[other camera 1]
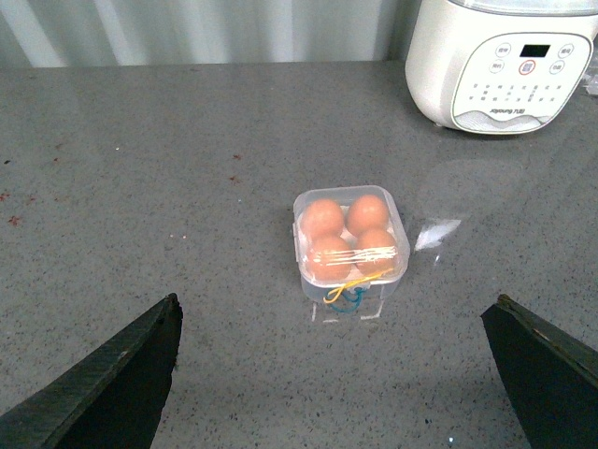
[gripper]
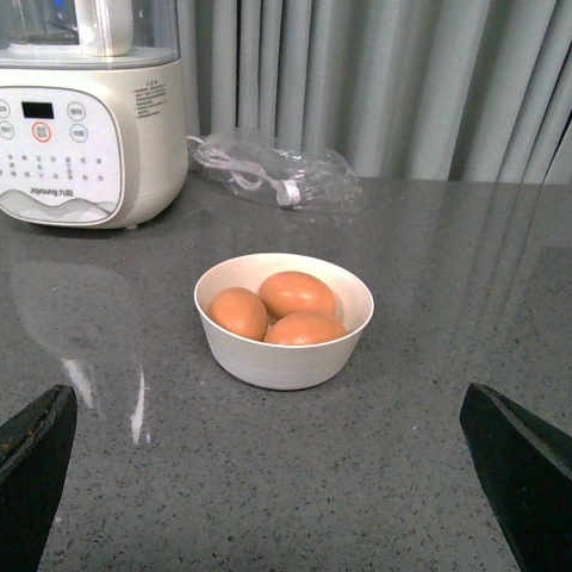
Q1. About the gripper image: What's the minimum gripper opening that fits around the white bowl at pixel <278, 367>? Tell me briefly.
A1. Something like 105 mm.

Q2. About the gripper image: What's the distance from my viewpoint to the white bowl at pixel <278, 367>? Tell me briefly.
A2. Approximately 282 mm.

